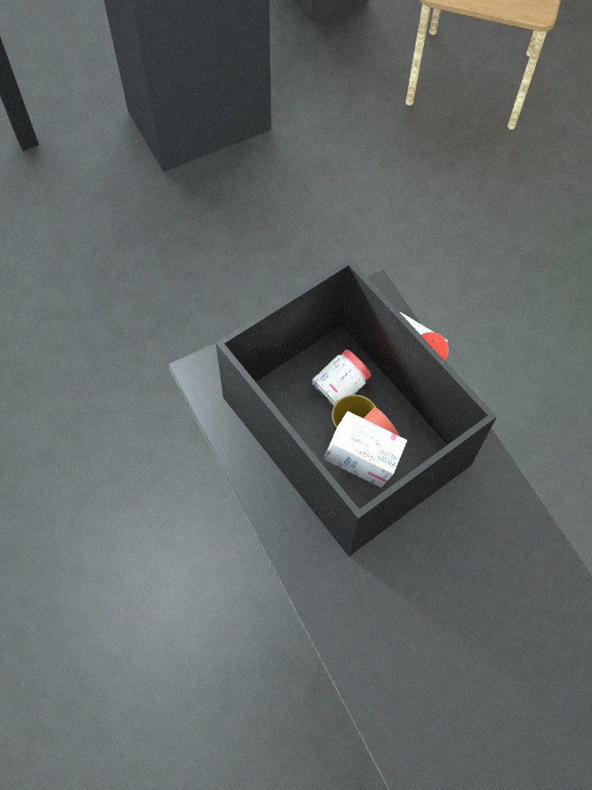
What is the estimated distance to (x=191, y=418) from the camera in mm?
2632

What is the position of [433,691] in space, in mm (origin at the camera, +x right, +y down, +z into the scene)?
(234, 505, 1487)

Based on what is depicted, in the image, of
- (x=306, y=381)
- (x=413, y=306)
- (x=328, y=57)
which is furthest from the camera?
(x=328, y=57)

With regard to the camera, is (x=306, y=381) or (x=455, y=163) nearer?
(x=306, y=381)

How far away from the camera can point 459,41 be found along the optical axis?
131.87 inches

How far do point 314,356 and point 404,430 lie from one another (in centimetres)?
23.6

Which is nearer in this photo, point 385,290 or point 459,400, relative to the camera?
point 459,400

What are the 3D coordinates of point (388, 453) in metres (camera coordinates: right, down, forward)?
(0.154, 0.097, 1.461)

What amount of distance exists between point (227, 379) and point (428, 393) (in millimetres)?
374

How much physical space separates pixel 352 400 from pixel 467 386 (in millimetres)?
241

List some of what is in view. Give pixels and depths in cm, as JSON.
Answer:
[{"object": "jar", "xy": [341, 377], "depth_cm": 165.1}]

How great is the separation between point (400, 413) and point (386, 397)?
1.66 inches

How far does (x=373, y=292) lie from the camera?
5.180ft

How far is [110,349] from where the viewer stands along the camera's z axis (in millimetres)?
2734

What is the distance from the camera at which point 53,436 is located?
2600 millimetres

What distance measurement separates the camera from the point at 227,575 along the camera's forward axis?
242.2cm

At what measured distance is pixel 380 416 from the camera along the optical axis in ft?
5.034

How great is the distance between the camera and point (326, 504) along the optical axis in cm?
151.2
